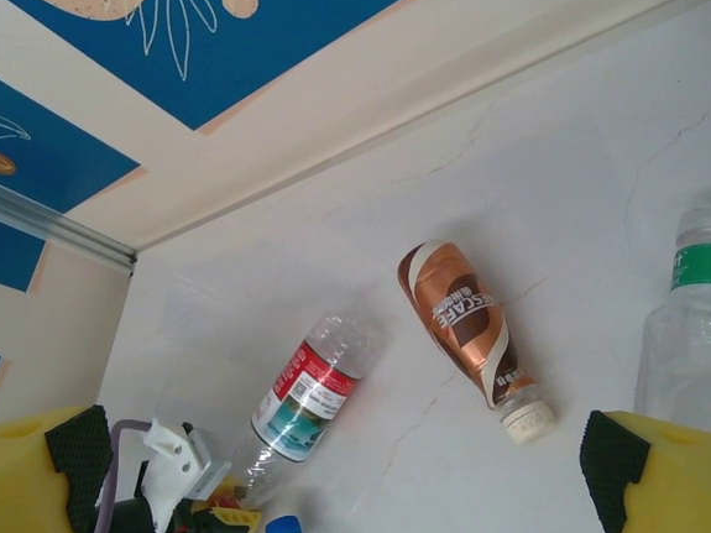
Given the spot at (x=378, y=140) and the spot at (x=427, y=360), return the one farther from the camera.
The spot at (x=378, y=140)

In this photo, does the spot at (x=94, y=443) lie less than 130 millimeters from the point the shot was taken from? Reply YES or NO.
YES

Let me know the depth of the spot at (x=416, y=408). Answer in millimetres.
417 millimeters

